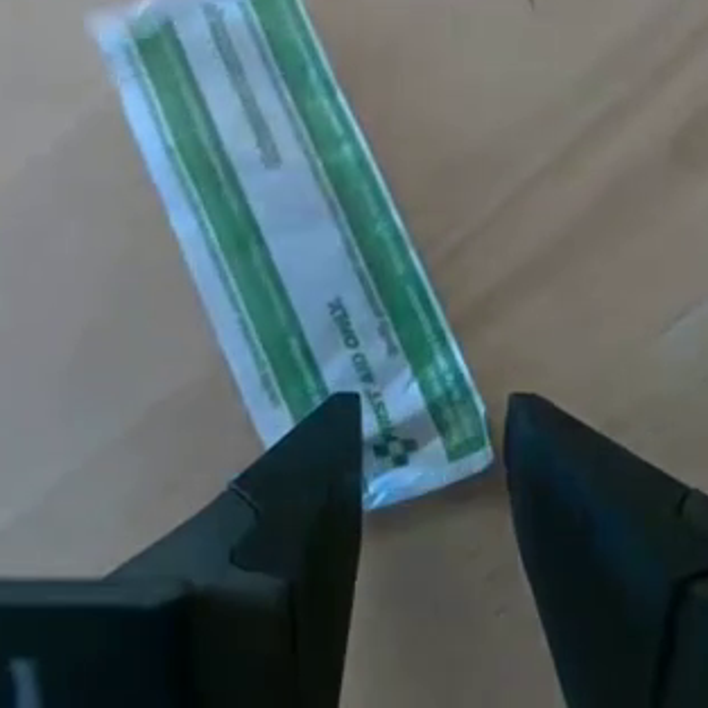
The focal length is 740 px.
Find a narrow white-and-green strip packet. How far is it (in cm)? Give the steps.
Location: (331, 324)
Edge pixels: (195, 282), (389, 199)
Span in the image = √((389 - 195)² + (282 - 199)²) = 211 px
Physical span ≈ 3.4 cm
Depth = focal length × physical span / span in the image = 740 × 3.4 / 211 = 11.9 cm
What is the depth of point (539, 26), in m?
0.12
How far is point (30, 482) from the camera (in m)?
0.12
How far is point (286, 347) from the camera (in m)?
0.12
